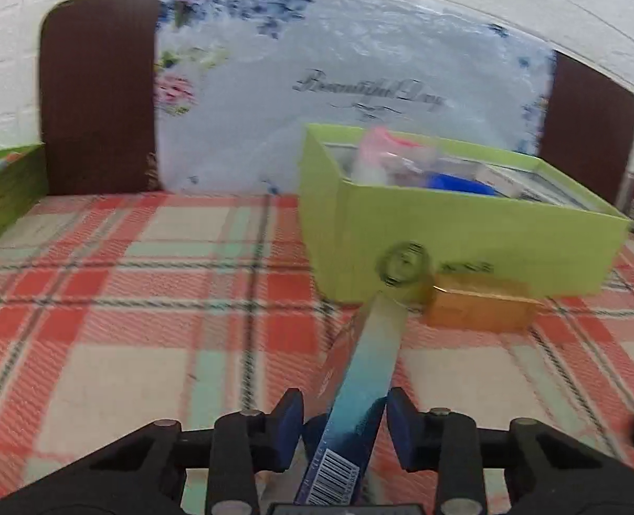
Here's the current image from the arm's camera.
Give me the depth of the big green box at x=455, y=239. Measure in cm. Answer in a sentence.
Judging by eye, the big green box at x=455, y=239 is 24.4cm from the camera.
What's the camera depth reading for the surface at x=567, y=392 (cm)? Answer in a sentence.
In this image, the depth of the surface at x=567, y=392 is roughly 19.7cm.
quick q: the long blue carton at x=351, y=408 under 5cm from the cam?
no
Could you tell me how far apart the surface at x=350, y=192 and the surface at x=355, y=468 really are (cm)? Answer in a sentence.
The direct distance between the surface at x=350, y=192 and the surface at x=355, y=468 works out to 15.1cm.
